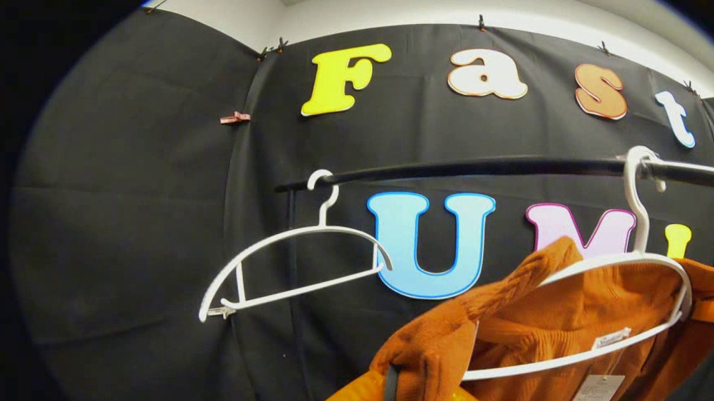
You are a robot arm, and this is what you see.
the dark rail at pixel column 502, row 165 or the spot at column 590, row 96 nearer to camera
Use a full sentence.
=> Between the dark rail at pixel column 502, row 165 and the spot at column 590, row 96, the one that comes first in depth is the dark rail at pixel column 502, row 165.
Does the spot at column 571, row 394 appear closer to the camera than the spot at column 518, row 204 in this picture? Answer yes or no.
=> yes
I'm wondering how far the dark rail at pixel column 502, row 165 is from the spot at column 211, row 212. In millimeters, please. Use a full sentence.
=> The estimated distance from the dark rail at pixel column 502, row 165 to the spot at column 211, row 212 is 836 mm.
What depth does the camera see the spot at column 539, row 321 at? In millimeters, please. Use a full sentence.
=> From the lens, the spot at column 539, row 321 is about 141 mm away.
